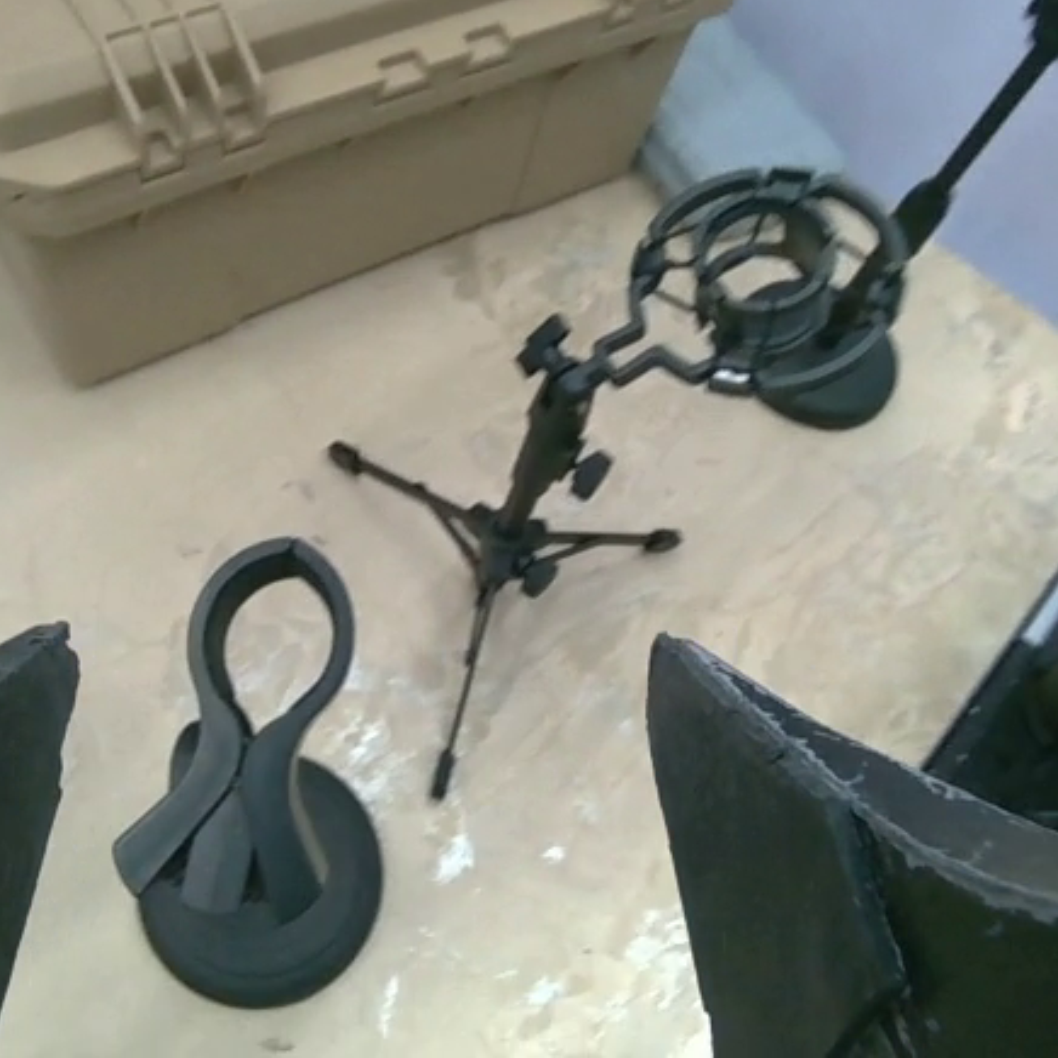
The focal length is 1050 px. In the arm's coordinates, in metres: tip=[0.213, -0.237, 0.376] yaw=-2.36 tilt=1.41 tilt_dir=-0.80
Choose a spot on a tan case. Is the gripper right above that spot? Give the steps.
Tan case: pixel (226, 122)
Spot straight below the gripper: (312, 983)
Offset right in the image ≈ -0.057 m
Offset up in the image ≈ 0.310 m
Image right, in the arm's axes = (cos(yaw), sin(yaw)) = (cos(-2.36), sin(-2.36)) = (-0.710, -0.704)
Image up, in the arm's axes = (-sin(yaw), cos(yaw)) = (0.704, -0.710)
Move = offset right × image right + offset up × image up = -0.057 × (-0.710, -0.704) + 0.310 × (0.704, -0.710) = (0.259, -0.180) m
Target = tip + move = (0.213, -0.237) + (0.259, -0.180) = (0.472, -0.417) m
Length of the move = √(0.259² + (-0.180)²) = 0.315 m
Lined up (within 0.02 m)? 0.315 ≥ 0.02, so no
